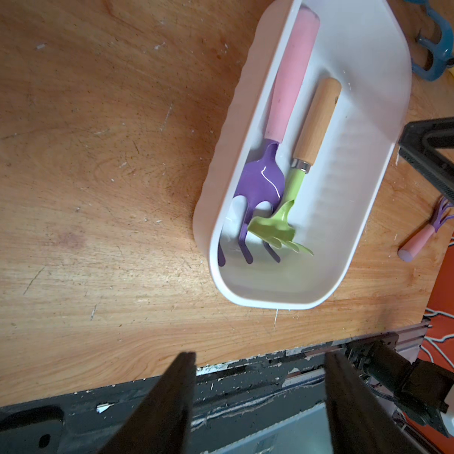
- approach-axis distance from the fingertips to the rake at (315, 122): 7.8 inches
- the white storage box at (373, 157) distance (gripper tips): 9.1 inches
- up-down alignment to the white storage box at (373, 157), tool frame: up 0.9 inches
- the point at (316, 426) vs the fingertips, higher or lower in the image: lower
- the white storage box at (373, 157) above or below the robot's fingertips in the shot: above
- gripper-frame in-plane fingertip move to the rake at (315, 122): right 2.3 inches, then up 2.2 inches
